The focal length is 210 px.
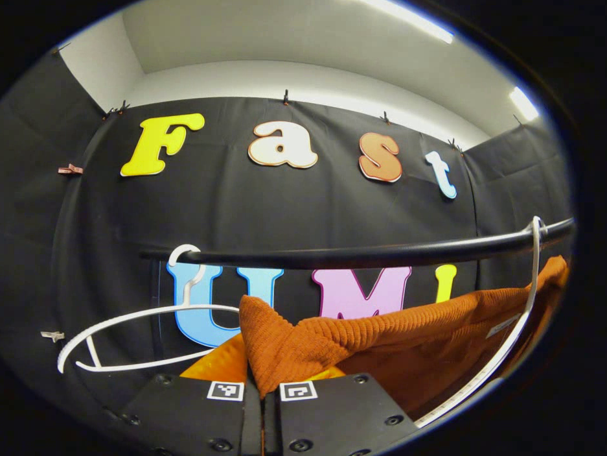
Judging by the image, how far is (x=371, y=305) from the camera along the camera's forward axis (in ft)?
1.897

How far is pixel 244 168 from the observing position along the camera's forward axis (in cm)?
58.9

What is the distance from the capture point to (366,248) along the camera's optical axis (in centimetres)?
14.2

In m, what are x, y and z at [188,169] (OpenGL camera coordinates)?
(-0.344, 0.209, -0.542)

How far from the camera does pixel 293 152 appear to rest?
64.5cm

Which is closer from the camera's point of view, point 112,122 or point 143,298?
point 143,298

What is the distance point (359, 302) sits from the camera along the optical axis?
573 mm

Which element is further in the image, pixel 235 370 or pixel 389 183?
pixel 389 183

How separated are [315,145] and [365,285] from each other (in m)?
0.545

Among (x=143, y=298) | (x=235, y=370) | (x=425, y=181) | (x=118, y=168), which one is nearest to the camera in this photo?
(x=235, y=370)

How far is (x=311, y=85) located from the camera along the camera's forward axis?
3.609ft

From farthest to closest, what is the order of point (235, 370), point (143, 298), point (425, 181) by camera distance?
1. point (425, 181)
2. point (143, 298)
3. point (235, 370)

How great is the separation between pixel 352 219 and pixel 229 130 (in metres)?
0.541

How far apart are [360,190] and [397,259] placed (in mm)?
577

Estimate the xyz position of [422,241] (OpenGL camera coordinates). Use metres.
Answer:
(0.450, -0.053, -0.681)

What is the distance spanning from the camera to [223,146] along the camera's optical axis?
594mm

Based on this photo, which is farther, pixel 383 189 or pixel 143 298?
pixel 383 189

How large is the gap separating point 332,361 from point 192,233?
51.6cm

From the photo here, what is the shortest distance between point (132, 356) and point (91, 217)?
1.823ft

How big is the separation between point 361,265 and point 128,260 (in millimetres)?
612

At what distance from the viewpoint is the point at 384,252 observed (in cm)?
13.4

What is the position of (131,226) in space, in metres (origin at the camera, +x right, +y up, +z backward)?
(-0.498, 0.007, -0.452)

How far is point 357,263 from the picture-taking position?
5.57 inches
